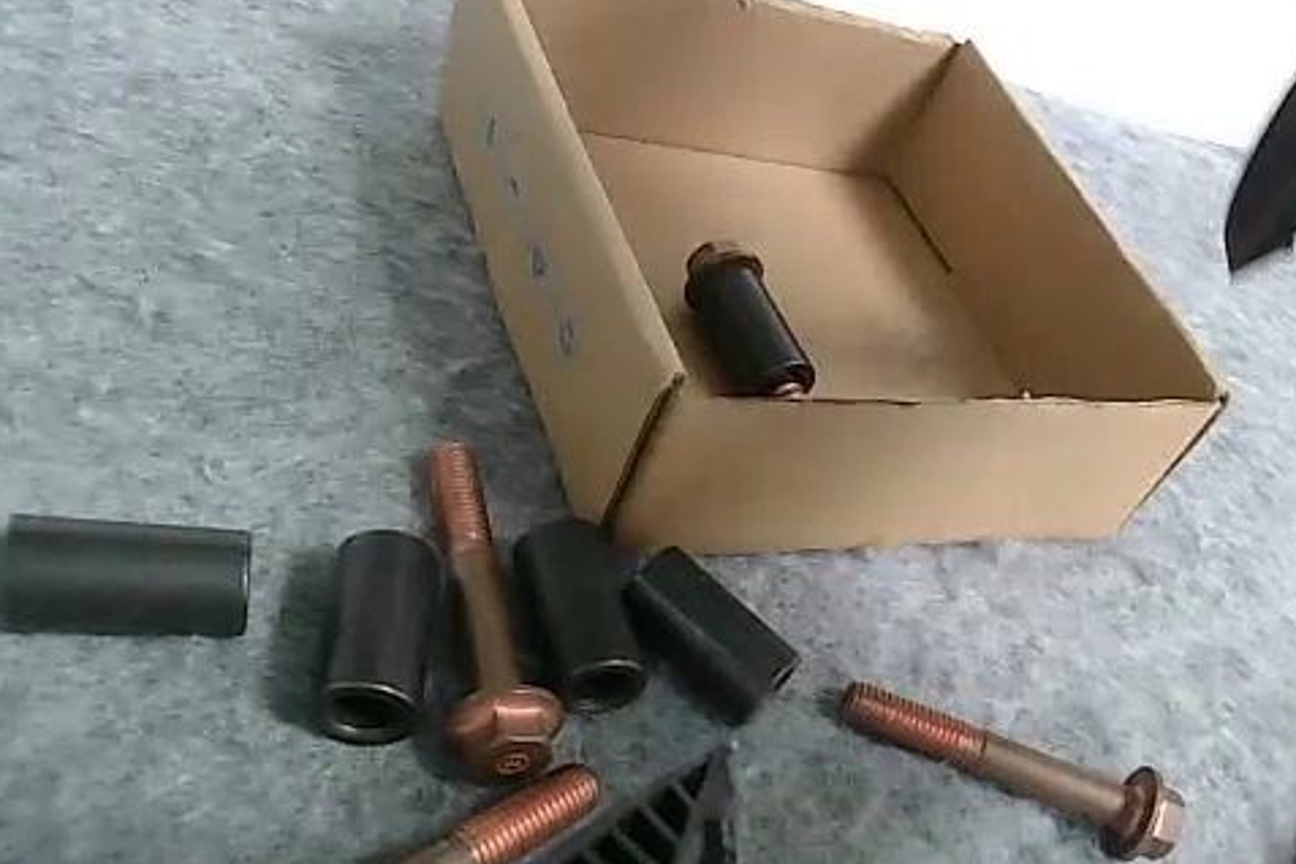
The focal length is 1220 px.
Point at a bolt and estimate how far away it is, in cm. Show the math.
Position in the image: (1014, 764)
Endpoints: (850, 727), (1180, 828)
Apparent size = sqrt((1180 - 850)**2 + (828 - 727)**2) = 345 px
Actual size ~ 7.1 cm
Distance from the camera = focal length * actual size / apparent size = 1220 * 7.1 / 345 = 25.1 cm
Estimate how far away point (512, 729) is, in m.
0.20
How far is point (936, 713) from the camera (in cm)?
25.5
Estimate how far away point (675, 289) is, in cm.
31.6
